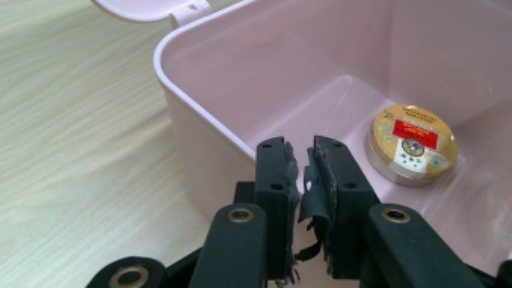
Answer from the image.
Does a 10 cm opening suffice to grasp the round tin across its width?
yes

